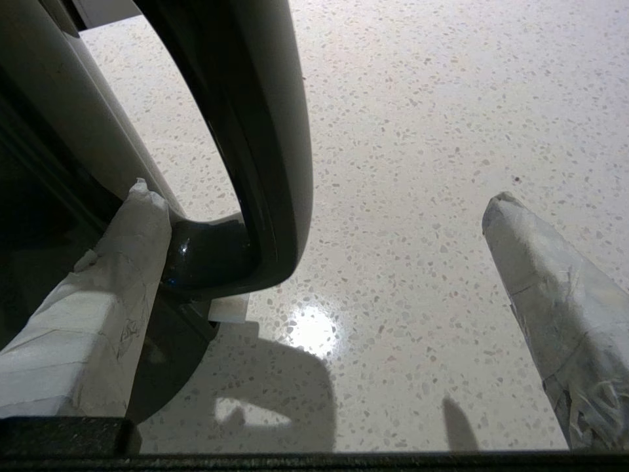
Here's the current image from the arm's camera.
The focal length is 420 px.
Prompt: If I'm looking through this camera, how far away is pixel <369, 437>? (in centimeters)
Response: 19.6 cm from the camera.

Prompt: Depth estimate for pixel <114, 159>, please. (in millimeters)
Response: Depth: 105 mm.

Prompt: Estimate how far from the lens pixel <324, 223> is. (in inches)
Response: It's about 10.0 in away.

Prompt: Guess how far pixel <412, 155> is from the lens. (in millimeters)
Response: 279 mm.

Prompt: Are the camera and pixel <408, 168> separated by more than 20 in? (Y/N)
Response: N

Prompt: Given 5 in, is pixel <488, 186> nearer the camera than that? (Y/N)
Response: N

